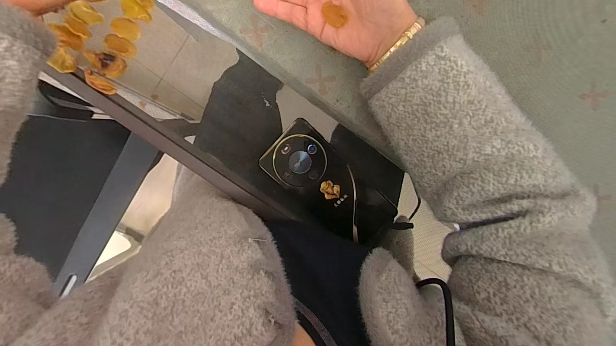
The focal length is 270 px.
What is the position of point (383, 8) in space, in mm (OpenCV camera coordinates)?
(64, -140, 229)

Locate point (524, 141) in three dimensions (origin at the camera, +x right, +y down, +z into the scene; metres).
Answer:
(0.186, -0.027, 0.233)

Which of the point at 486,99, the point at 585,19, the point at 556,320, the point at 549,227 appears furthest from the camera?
the point at 585,19

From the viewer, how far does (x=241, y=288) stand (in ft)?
0.718

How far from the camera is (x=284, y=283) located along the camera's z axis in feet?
0.781

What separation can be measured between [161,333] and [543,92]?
43.6cm

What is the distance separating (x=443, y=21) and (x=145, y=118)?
0.331m

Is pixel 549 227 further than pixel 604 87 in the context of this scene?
No

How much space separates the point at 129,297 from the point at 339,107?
0.258 m

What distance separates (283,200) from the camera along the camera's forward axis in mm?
332

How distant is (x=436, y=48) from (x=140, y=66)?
105.9 cm

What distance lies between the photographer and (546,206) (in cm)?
22.0

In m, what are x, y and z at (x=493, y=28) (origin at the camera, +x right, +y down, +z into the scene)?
(0.204, -0.159, 0.296)

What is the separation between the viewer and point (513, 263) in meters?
0.225

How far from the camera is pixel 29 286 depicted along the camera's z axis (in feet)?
0.723

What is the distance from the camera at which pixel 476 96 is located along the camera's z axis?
9.40 inches

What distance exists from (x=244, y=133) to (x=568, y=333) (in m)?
0.327

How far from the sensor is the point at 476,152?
23.7 centimetres

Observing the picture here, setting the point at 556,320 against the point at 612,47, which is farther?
the point at 612,47

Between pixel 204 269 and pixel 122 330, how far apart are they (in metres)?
0.070

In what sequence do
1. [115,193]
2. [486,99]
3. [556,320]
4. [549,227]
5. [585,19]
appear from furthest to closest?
1. [115,193]
2. [585,19]
3. [486,99]
4. [549,227]
5. [556,320]

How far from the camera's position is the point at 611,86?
0.995ft
